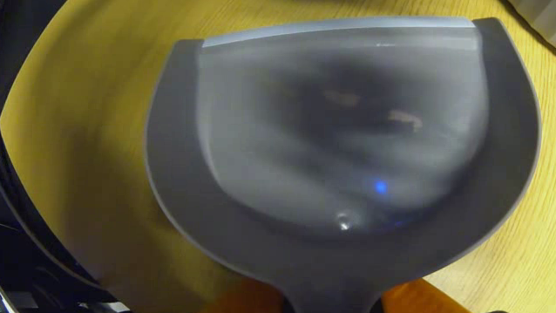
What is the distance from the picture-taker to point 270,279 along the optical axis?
11.0cm

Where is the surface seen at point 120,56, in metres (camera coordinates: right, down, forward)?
(-0.159, -0.104, 0.225)

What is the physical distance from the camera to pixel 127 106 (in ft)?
0.677

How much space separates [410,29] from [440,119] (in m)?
0.062

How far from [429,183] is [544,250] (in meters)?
0.088

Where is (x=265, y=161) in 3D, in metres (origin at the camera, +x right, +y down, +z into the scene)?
(-0.007, 0.003, 0.158)

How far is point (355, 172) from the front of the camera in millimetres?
141

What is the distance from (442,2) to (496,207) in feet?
0.503

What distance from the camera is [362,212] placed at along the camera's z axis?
0.447 feet

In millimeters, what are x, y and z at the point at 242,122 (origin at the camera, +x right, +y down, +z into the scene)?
(-22, -23, 166)

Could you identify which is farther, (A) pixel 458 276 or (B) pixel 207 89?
(B) pixel 207 89

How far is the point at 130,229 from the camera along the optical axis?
187 mm

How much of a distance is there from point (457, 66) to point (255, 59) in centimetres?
12.3

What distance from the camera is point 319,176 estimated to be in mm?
148

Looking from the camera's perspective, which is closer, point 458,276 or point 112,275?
point 458,276

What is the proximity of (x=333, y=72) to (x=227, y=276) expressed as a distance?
0.499 ft

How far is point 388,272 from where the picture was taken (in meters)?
0.103

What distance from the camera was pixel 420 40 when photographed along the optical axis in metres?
0.132

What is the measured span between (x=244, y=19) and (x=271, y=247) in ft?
0.563

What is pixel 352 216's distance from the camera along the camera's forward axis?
138 millimetres
